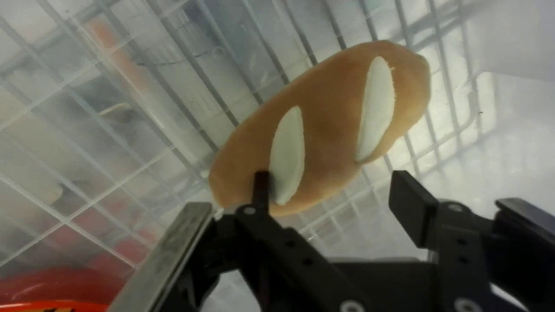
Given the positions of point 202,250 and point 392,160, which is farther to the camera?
point 392,160

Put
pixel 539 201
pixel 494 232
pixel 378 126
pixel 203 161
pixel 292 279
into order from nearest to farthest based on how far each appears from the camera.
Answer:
pixel 292 279 < pixel 494 232 < pixel 378 126 < pixel 203 161 < pixel 539 201

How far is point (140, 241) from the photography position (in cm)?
21.0

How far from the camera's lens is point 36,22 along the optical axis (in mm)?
138

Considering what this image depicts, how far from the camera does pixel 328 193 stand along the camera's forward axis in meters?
0.168

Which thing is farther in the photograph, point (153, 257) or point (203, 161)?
point (203, 161)

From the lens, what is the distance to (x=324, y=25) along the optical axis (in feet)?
0.566

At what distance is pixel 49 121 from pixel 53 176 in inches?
1.29

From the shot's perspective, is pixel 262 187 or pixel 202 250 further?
pixel 262 187

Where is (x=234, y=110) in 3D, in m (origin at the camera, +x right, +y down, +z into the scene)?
(-0.025, -0.027, 0.182)

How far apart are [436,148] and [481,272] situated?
0.575 feet

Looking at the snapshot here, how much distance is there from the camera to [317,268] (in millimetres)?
84

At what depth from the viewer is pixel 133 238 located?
207mm

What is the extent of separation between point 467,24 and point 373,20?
0.063 metres

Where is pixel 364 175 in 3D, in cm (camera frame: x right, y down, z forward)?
(6.3, 1.3, 23.2)

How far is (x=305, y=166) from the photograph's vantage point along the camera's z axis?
155 mm

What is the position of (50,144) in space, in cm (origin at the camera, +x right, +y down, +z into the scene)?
(-11.8, -0.7, 16.5)

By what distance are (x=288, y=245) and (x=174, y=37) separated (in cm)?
11.8

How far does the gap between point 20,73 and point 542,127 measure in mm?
354

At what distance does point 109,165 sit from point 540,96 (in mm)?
306

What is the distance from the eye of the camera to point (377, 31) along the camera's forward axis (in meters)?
0.182

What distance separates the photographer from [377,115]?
148 mm

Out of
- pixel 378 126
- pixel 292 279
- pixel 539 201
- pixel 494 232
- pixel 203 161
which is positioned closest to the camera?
pixel 292 279
